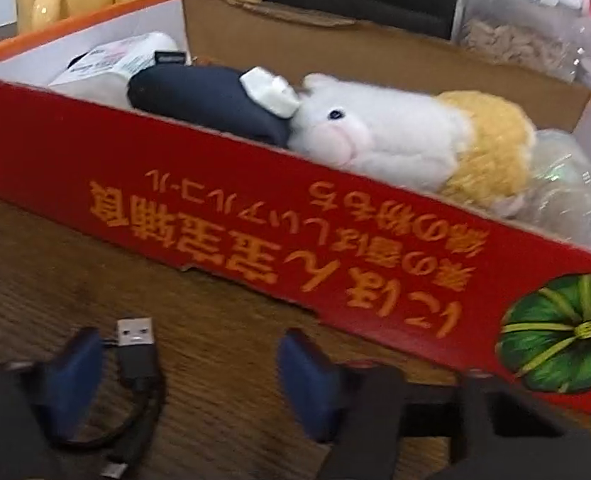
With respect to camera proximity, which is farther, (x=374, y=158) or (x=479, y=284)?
(x=374, y=158)

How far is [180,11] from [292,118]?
0.210 metres

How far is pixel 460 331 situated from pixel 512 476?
0.128 metres

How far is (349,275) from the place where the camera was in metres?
0.188

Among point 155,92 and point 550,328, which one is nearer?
point 550,328

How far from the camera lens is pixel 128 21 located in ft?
1.064

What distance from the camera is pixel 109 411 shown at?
0.161 m

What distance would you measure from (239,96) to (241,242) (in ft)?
0.222

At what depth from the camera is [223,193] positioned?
7.33 inches

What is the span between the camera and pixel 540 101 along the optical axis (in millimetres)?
338

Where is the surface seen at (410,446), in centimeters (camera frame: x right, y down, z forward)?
(4.0, 6.8, 16.3)

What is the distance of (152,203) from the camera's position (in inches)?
7.92

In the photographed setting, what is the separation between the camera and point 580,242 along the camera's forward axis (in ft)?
0.816

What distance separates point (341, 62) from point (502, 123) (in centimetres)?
18.0

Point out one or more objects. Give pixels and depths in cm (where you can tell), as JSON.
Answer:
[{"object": "dark pouch", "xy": [212, 103], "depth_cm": 21.3}, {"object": "table", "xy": [20, 269], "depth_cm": 20.5}, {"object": "red box", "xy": [262, 199], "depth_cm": 18.2}, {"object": "plush toy", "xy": [398, 128], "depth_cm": 22.2}, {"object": "short black cable", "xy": [136, 383]}]

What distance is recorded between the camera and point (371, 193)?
0.546ft

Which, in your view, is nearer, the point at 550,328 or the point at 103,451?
the point at 103,451

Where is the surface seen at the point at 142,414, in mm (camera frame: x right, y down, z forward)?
(-48, 57, 160)
